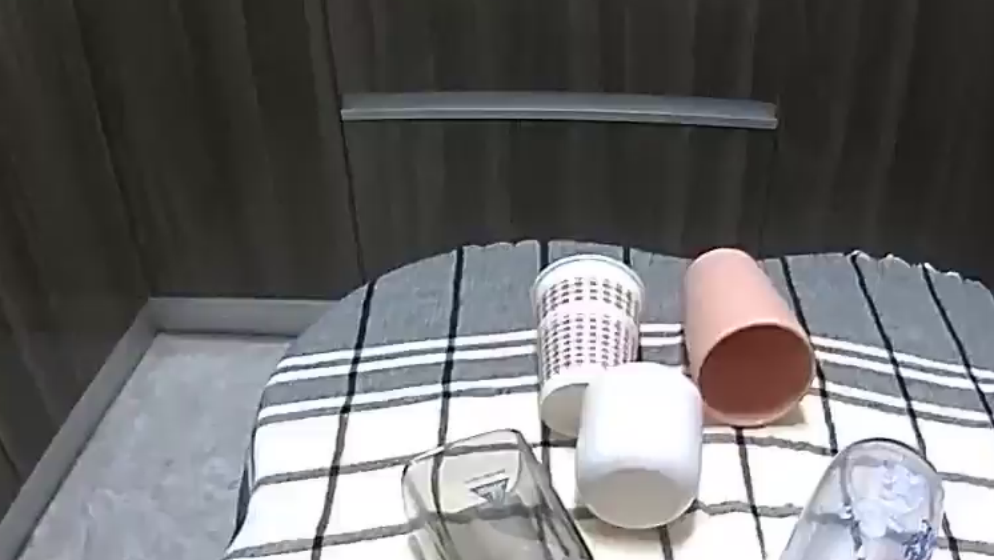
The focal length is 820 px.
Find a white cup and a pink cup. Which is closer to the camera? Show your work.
White cup: at (642, 420), depth ≈ 40.1 cm
Pink cup: at (753, 366), depth ≈ 47.8 cm
Compare the depths: 40.1 < 47.8
Closer: white cup
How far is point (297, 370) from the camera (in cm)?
55.2
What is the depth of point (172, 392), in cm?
132.0
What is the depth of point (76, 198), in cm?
113.5
